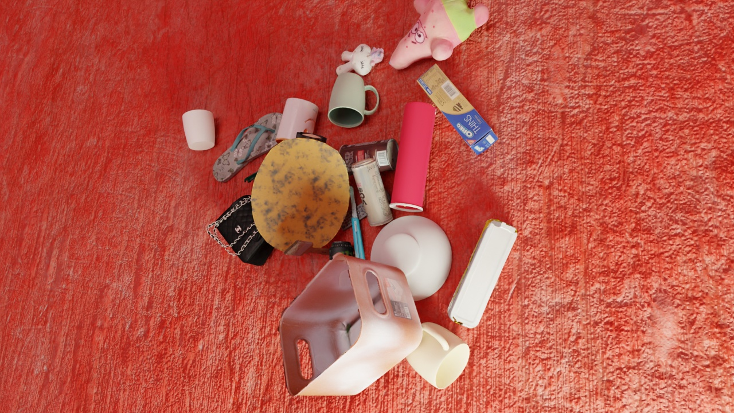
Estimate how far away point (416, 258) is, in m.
1.028
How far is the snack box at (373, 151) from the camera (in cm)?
114.9
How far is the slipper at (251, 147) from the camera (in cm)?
135.0
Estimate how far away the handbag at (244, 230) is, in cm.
125.3
